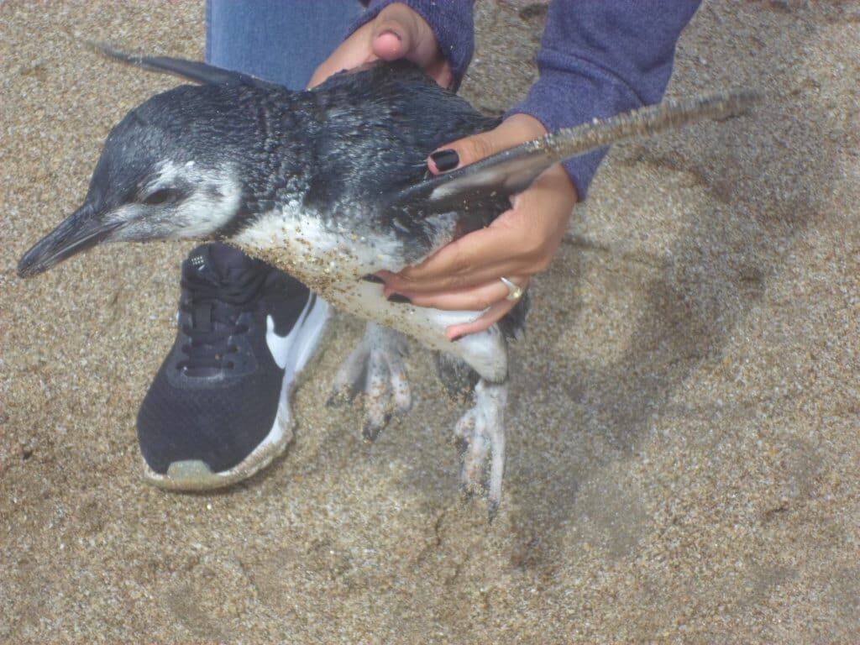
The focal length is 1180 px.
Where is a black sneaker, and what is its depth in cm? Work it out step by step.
Pixel: (227, 372)
Endpoints: (186, 490), (264, 264)
Size in the image = √((264 − 186)² + (490 − 264)²) = 239 px
Real size ≈ 17.0 cm
Distance from the camera = focal length × real size / size in the image = 1180 × 17.0 / 239 = 83.9 cm
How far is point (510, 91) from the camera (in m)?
1.010
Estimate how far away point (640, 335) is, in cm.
87.3
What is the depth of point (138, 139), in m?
0.575
